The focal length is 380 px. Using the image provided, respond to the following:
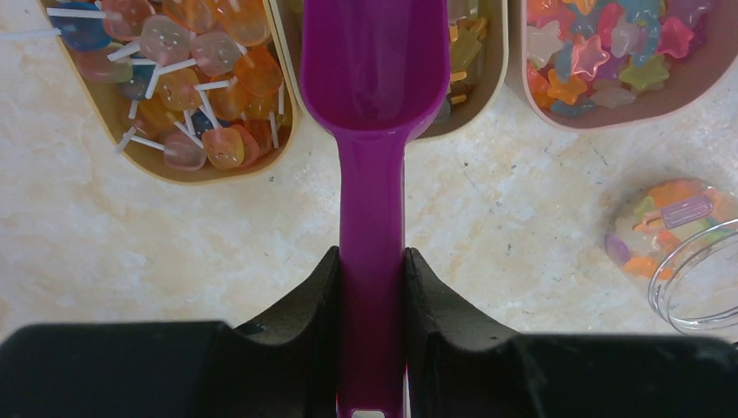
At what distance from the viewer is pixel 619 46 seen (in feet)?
0.63

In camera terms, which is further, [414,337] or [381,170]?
[381,170]

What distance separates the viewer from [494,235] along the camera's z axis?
0.897ft

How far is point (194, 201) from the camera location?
262mm

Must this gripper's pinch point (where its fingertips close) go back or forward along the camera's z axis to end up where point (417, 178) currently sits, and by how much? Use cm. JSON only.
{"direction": "forward", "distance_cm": 10.2}

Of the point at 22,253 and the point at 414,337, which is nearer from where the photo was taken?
the point at 414,337

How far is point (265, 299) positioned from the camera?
0.31 m

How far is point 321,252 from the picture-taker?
11.11 inches

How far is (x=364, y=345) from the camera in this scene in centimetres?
11.6

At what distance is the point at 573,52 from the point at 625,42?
27 mm

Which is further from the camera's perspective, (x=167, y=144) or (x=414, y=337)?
(x=167, y=144)

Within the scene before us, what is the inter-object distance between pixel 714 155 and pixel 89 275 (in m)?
0.46

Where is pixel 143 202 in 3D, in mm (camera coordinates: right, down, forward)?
(-163, -5, 263)

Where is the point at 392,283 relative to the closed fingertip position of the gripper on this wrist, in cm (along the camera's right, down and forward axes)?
(0.5, 0.5, -2.8)

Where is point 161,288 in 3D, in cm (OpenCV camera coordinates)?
(-17.3, 6.4, 30.2)

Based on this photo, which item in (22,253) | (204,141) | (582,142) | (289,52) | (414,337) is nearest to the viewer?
(414,337)

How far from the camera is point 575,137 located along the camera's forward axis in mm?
236

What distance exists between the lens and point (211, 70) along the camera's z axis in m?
0.18

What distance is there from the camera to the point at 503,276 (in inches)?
11.49

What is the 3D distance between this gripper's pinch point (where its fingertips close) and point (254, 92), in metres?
0.11

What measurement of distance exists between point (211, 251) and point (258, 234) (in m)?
0.04

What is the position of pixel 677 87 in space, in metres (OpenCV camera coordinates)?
(0.155, -0.062, 0.190)

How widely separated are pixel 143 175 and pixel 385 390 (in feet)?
0.74

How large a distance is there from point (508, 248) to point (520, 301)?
56 millimetres

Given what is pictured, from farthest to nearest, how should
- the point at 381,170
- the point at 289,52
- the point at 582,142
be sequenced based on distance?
the point at 582,142
the point at 289,52
the point at 381,170

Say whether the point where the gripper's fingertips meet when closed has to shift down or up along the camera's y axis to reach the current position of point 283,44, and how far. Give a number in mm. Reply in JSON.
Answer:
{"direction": "up", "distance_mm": 94}

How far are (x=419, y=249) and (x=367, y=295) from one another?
0.16 meters
